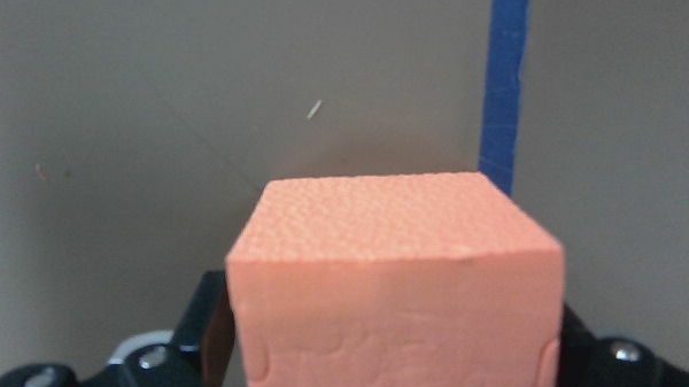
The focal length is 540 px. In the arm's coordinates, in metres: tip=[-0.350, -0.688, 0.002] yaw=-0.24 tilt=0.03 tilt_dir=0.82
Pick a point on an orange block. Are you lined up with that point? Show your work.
Orange block: pixel (396, 300)
Where the gripper would land: (369, 291)
Error right in the image ≈ 0.001 m
Error up in the image ≈ 0.026 m
Image right, in the arm's axes = (cos(yaw), sin(yaw)) = (cos(-0.24), sin(-0.24)) = (0.971, -0.238)
Image up, in the arm's axes = (-sin(yaw), cos(yaw)) = (0.238, 0.971)
Move = error right × image right + error up × image up = 0.001 × (0.971, -0.238) + 0.026 × (0.238, 0.971) = (0.007, 0.025) m
Goal = tip + move = (-0.350, -0.688) + (0.007, 0.025) = (-0.343, -0.663) m
Distance to move = √(0.007² + 0.025²) = 0.026 m
Lined up (within 0.02 m)? 0.026 ≥ 0.02, so no
